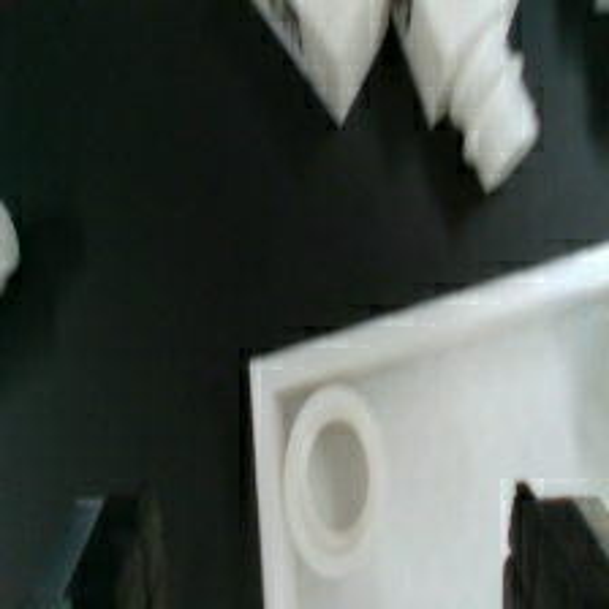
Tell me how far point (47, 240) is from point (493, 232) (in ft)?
0.62

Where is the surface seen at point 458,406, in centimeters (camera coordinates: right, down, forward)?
(5.5, 2.2, 16.0)

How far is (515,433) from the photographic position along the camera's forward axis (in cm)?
15.6

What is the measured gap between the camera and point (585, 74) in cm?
16.8

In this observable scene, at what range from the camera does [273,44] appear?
0.614 ft

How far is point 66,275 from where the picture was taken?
0.19 m

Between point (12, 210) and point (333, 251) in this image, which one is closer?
point (333, 251)

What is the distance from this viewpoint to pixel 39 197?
0.637 ft

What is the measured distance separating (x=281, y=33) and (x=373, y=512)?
0.12 meters

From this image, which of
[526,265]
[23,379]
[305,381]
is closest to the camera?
[305,381]

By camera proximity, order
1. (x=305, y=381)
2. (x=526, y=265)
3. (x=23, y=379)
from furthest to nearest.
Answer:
(x=23, y=379)
(x=526, y=265)
(x=305, y=381)

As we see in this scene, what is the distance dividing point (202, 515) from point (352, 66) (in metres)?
0.11

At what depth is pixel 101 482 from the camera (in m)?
0.17

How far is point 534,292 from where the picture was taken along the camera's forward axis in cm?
13.2

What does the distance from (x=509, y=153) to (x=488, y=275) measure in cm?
3.0

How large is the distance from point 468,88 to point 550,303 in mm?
49

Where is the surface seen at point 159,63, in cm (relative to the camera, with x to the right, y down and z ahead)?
(-6.7, -6.0, 19.3)

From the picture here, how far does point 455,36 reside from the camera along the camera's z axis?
145mm

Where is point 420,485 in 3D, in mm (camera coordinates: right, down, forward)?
(41, 38, 158)

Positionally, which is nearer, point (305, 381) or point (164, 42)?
point (305, 381)

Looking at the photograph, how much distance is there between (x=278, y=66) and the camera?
0.19m

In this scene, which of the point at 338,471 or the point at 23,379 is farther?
the point at 23,379
